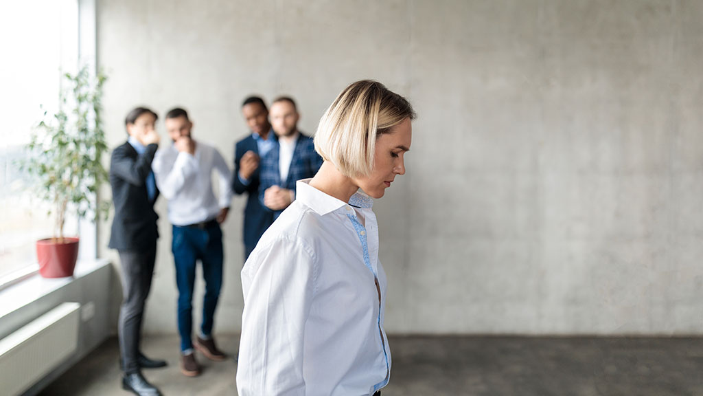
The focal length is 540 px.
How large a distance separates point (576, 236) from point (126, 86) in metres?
3.70

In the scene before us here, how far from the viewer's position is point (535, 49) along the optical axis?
13.7 ft

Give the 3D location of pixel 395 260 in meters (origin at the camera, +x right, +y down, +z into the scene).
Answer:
(0.35, 0.50, 4.26)

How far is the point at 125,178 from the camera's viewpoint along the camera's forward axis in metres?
3.15

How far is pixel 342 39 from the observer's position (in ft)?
13.5

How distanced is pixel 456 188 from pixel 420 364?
1.38m

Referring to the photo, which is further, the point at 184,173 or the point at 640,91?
the point at 640,91

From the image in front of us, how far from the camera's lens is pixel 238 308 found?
4270 mm

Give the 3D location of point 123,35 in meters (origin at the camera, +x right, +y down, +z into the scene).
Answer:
(-1.73, -1.23, 4.07)

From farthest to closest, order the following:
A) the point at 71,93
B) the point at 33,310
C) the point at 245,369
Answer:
the point at 71,93
the point at 33,310
the point at 245,369

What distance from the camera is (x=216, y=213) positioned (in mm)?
3660

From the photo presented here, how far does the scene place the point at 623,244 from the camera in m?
4.29

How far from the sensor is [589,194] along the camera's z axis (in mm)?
4266

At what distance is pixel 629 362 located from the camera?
3748 mm

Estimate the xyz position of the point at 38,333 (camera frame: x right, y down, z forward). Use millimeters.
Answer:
(-1709, 741, 2934)

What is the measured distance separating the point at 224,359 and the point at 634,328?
3.20m

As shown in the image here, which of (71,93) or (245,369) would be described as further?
(71,93)

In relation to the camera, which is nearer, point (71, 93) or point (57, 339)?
point (57, 339)

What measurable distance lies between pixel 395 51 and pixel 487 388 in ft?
8.20

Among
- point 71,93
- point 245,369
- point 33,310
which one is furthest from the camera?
point 71,93

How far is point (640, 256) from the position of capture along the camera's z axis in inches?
169

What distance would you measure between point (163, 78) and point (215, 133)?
0.57 meters

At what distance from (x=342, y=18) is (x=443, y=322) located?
2509mm
